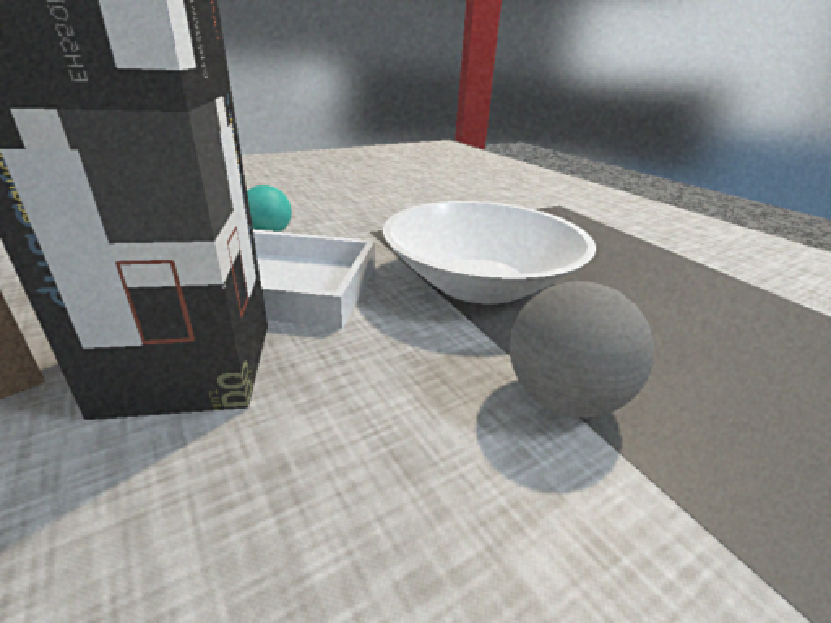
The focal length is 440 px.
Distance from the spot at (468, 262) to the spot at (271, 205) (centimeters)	15
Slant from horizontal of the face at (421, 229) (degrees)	46
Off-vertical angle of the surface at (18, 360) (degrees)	0
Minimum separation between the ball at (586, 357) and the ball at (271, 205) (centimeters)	22
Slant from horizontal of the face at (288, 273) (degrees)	0
